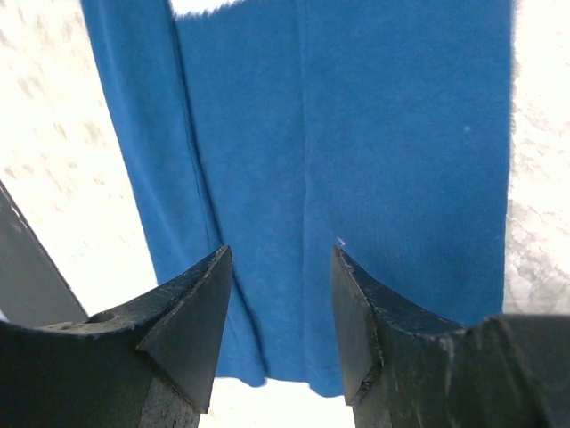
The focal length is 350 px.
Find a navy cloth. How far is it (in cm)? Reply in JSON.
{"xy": [288, 129], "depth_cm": 21.2}
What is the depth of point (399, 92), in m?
0.18
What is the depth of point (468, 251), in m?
0.20
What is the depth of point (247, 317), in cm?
26.8
